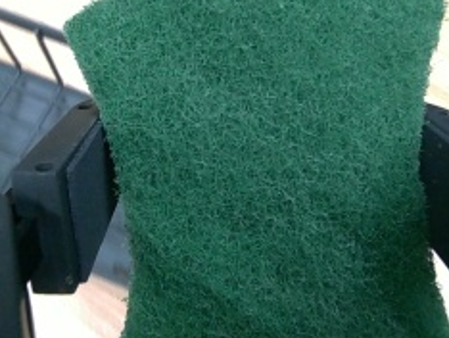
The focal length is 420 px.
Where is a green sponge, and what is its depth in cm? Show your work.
Location: (252, 56)
Edges: (113, 154), (418, 145)
Apparent size = √((418 - 113)² + (154 - 145)²) = 305 px
Physical size ≈ 5.7 cm
Distance from the camera = focal length · physical size / apparent size = 420 · 5.7 / 305 = 7.8 cm
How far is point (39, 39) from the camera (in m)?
0.21
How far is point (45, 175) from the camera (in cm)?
6.5
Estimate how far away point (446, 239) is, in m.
0.08
